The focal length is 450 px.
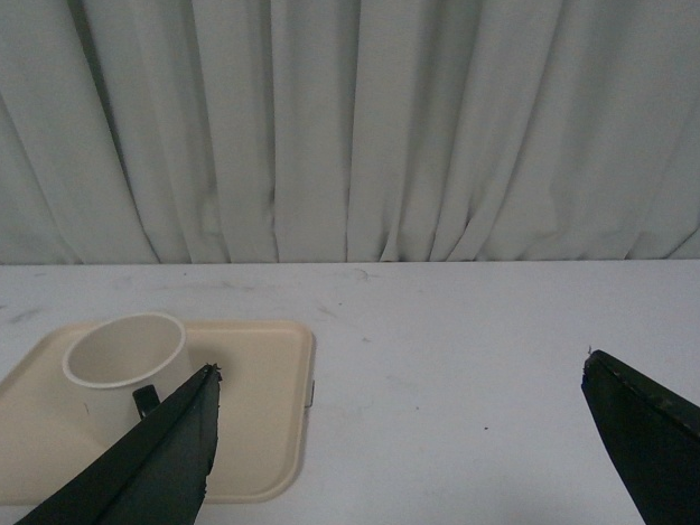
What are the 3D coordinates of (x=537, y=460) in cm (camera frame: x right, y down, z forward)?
(16.1, 17.1, 38.0)

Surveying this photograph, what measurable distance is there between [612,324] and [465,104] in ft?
1.056

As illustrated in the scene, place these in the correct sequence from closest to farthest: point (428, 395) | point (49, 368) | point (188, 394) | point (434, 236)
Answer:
point (188, 394), point (428, 395), point (49, 368), point (434, 236)

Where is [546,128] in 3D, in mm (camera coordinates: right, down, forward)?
(237, -163, 540)

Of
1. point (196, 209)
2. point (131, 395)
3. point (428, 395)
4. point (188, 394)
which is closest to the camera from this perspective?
point (188, 394)

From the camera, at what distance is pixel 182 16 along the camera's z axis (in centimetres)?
46.2

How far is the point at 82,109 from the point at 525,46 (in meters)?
0.502

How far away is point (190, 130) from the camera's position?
1.738 feet

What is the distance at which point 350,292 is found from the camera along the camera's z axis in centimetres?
60.9

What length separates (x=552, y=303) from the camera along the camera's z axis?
1.917 feet

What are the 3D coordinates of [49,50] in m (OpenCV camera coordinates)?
(-0.324, -0.229, 0.478)

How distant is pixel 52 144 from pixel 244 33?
0.282 meters

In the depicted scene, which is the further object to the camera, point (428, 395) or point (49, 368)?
point (49, 368)

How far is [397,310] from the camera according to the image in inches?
22.55

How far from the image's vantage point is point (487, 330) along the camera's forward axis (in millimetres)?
536

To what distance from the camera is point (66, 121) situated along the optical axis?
0.522 meters

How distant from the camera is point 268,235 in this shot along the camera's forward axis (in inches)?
24.85

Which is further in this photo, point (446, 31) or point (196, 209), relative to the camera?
point (196, 209)

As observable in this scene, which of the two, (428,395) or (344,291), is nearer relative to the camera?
(428,395)

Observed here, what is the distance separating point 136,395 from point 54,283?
40.0 centimetres

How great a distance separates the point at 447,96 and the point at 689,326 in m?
0.406

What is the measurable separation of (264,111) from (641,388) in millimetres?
500

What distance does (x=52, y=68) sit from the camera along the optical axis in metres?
0.488
